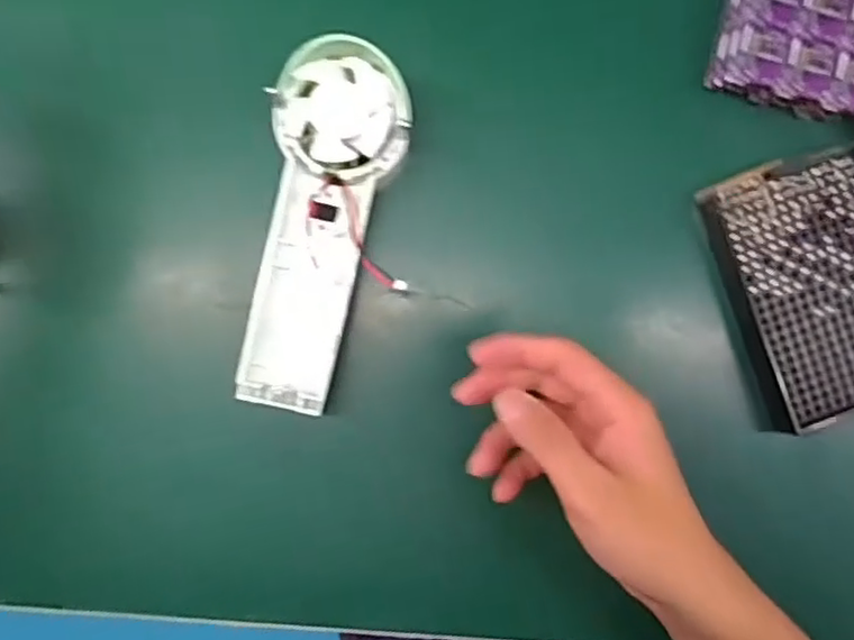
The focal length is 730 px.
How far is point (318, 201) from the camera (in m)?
0.338
